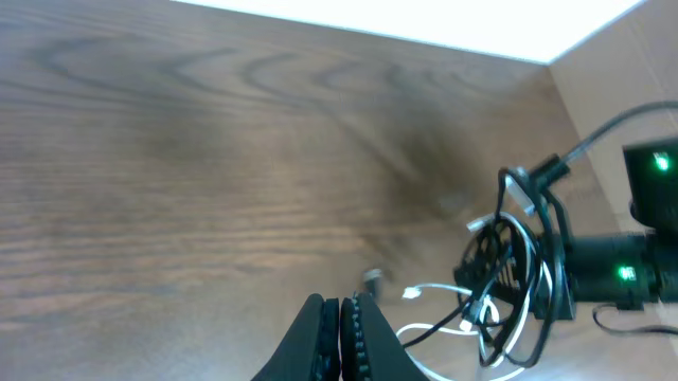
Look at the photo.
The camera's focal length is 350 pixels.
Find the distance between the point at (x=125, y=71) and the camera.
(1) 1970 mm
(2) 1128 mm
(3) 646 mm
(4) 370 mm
(4) 370 mm
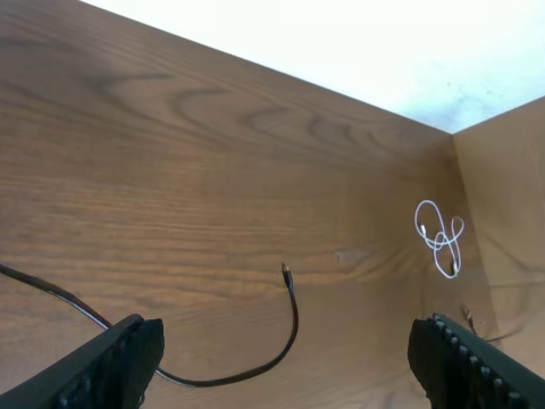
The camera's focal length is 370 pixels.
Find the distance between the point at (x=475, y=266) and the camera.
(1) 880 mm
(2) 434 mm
(1) 880 mm
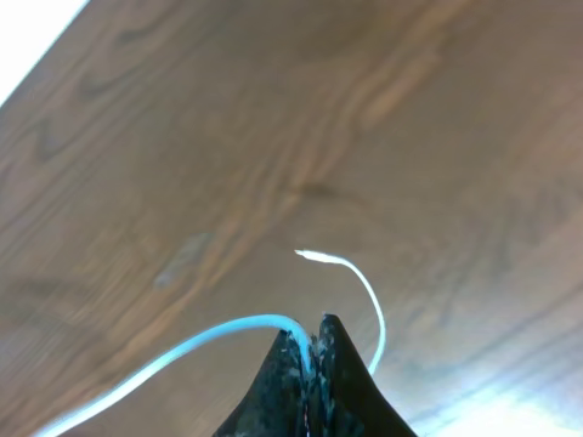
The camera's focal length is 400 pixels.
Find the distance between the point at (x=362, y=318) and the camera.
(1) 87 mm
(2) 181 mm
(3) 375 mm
(3) 375 mm
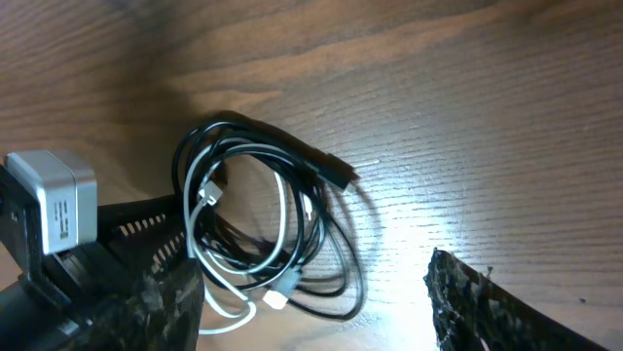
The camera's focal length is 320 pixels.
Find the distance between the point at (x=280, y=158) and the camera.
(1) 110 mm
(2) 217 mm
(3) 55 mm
(2) 217 mm
